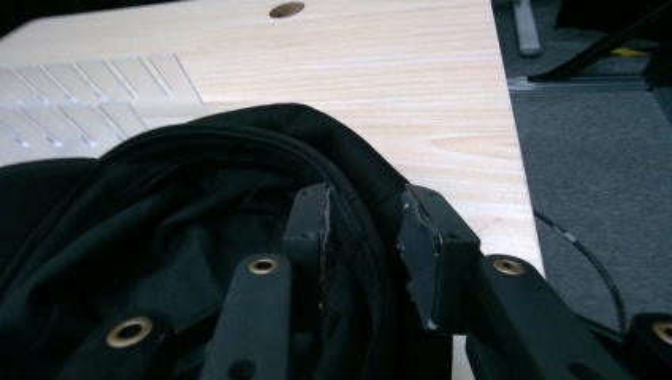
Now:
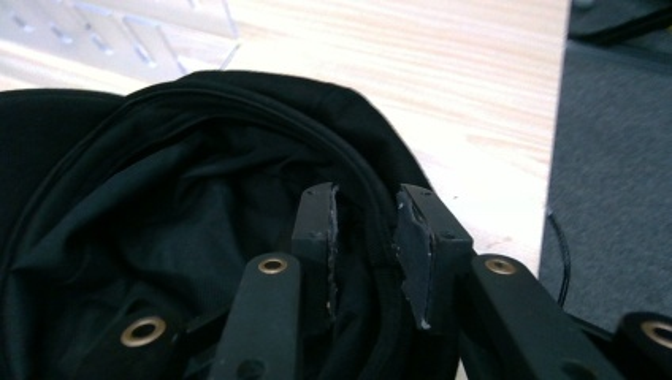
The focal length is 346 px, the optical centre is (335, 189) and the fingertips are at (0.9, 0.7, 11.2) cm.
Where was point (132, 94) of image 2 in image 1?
[103, 155]
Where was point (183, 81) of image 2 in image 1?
[148, 134]
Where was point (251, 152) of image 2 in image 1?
[221, 188]
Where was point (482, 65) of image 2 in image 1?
[431, 84]
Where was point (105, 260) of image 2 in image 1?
[78, 320]
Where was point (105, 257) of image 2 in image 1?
[81, 317]
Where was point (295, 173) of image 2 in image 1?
[268, 202]
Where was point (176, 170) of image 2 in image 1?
[151, 221]
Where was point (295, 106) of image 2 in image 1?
[248, 124]
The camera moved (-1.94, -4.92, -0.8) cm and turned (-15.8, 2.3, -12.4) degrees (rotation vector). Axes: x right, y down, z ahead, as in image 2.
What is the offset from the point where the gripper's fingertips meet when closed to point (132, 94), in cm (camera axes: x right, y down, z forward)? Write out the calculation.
In image 1: (103, 155)
Lens distortion: small
Corrected for the turn = (103, 155) rotated by (15.8, -2.3, 12.4) degrees = (85, -8)
Disparity in y = -8 - 94 = -102 px
Pixels from centre = -8 - 189 = -197 px
Depth = (focal length × move down - pixels from centre × move ahead) / disparity = (346 × (-4.92) - (-197) × (-0.8)) / (-102) = (-1702.32 - 157.6) / (-102) = -1859.92 / (-102) = 18.2 cm
Right of the camera ≈ -10.8 cm
Down from the camera ≈ -5.1 cm
Offset = (right, down, depth) - fingertips = (-10.8, -5.1, 18.2) - (0.9, 0.7, 11.2) = (-11.7, -5.8, 7.0) cm
If I closed now, would that point be between the fingertips? no
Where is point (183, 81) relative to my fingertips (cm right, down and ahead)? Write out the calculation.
In image 1: (148, 134)
Lens distortion: small
Corrected for the turn = (148, 134) rotated by (15.8, -2.3, 12.4) degrees = (138, -21)
Disparity in y = -21 - 81 = -102 px
Pixels from centre = -21 - 189 = -210 px
Depth = (focal length × move down - pixels from centre × move ahead) / disparity = (346 × (-4.92) - (-210) × (-0.8)) / (-102) = (-1702.32 - 168) / (-102) = -1870.32 / (-102) = 18.3 cm
Right of the camera = (x - centre x) × depth / focal length = (183 - 335) × 18.3 / 346 = -8.0 cm
Down from the camera = (y - centre y) × depth / focal length = (81 - 189) × 18.3 / 346 = -5.7 cm
Offset = (right, down, depth) - fingertips = (-8.0, -5.7, 18.3) - (0.9, 0.7, 11.2) = (-8.9, -6.4, 7.1) cm
If I closed now, would that point be between the fingertips? no
